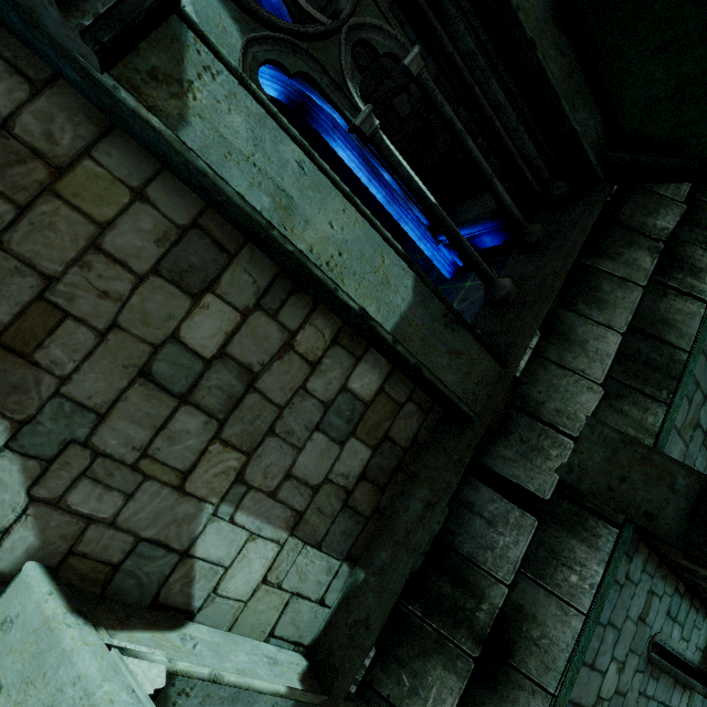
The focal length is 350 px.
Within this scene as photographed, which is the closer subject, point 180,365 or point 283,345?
point 180,365

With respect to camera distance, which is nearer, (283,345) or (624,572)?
(283,345)

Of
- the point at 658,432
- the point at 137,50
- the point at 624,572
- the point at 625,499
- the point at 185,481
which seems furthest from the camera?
the point at 624,572

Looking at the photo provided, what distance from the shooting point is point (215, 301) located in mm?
2539

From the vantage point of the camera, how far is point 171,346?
2.42 m

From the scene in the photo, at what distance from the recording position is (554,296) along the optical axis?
3693mm

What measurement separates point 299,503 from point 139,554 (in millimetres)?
1157

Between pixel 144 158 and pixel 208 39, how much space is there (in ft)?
2.60

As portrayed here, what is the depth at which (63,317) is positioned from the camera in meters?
2.14

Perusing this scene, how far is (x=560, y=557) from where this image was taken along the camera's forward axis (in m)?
3.05

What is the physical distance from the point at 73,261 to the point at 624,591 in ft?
18.6

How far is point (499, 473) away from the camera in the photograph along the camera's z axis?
130 inches

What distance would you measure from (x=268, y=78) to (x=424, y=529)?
6.21m

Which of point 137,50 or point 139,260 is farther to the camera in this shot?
point 139,260

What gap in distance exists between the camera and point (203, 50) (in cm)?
203

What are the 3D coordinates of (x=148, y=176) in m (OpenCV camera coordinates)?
(-1.33, -1.15, 2.30)

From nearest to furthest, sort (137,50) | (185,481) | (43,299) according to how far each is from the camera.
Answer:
(137,50)
(43,299)
(185,481)

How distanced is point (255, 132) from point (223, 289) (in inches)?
40.9

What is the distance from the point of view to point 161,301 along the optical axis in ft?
7.79

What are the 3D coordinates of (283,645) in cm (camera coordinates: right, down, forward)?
(-59, 246, 297)

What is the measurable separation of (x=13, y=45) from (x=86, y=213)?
917mm

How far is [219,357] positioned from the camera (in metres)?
2.58

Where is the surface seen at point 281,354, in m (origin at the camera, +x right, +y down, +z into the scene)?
(-0.57, 0.00, 2.80)
